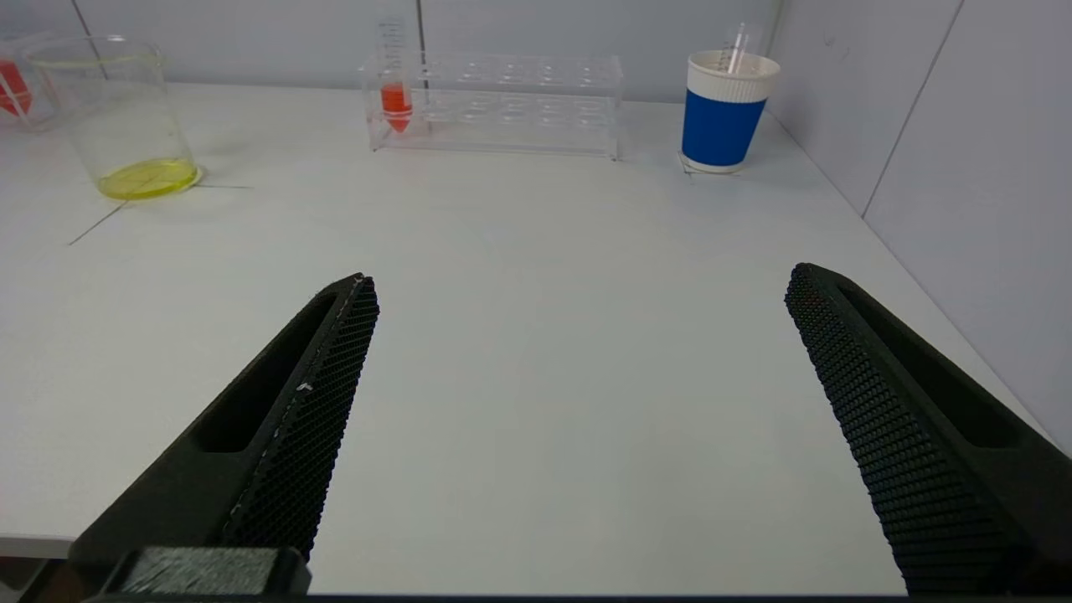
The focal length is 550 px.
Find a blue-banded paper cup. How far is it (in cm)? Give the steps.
Position in the image: (727, 95)
Edges: (724, 172), (733, 73)
Size in the image = √((733 - 724)² + (172 - 73)²) = 99 px
Actual size ≈ 8.9 cm
Distance from the camera = focal length · actual size / size in the image = 550 · 8.9 / 99 = 49.4 cm
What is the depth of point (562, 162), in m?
0.510
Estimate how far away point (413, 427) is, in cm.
26.5
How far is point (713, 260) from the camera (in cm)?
38.9
